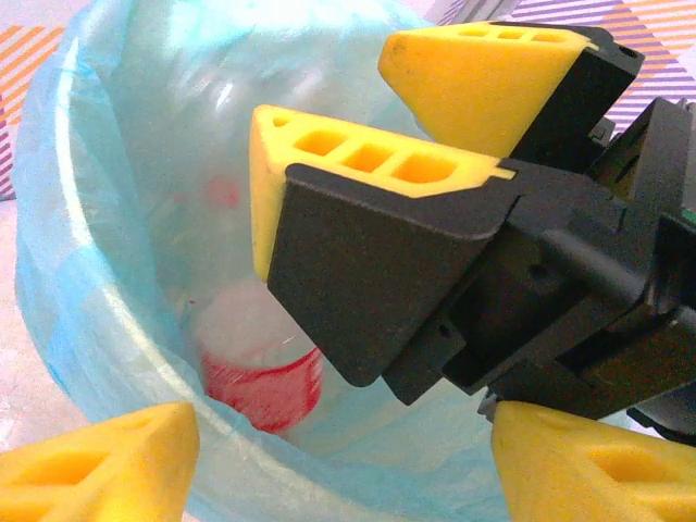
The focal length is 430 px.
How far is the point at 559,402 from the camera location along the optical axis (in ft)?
0.268

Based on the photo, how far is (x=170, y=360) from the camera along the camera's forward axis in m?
0.097

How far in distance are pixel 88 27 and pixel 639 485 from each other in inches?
6.68

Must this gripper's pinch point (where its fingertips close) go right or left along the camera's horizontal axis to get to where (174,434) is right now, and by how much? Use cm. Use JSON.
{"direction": "left", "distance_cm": 3.3}

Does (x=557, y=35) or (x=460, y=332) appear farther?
(x=557, y=35)

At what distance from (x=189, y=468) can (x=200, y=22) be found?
0.614 ft

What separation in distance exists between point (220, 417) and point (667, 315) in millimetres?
85

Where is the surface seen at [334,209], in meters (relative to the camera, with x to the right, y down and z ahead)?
(-0.001, -0.009, 0.072)

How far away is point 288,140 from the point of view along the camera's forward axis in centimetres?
8.7

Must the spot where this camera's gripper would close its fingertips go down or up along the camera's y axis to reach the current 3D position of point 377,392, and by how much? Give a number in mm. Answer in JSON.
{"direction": "down", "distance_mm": 64}

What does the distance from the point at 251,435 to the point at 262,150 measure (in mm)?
64

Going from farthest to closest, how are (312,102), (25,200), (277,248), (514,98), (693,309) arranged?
(312,102) > (514,98) > (25,200) > (277,248) > (693,309)

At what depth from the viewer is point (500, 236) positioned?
0.064m

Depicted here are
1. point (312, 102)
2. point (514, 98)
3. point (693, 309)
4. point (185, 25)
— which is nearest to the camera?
point (693, 309)

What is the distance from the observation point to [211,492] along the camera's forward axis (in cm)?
9.8

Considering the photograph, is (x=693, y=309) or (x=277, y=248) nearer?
(x=693, y=309)

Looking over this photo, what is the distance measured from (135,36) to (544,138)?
15.6 cm

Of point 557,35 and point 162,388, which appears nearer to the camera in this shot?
point 162,388

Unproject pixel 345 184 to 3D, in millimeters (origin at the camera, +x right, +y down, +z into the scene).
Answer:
(1, -13, 72)

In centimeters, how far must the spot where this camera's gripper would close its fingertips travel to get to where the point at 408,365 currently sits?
1.9

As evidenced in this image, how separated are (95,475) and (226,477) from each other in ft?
0.127

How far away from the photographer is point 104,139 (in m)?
0.125

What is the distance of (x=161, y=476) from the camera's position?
0.249 ft

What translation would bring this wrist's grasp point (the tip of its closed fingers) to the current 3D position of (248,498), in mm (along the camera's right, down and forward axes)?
(-22, 18, 3)

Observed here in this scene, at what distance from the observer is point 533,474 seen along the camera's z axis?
75 mm

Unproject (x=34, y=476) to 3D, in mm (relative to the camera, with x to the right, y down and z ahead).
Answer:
(-47, 33, 65)

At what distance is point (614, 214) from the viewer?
0.064 meters
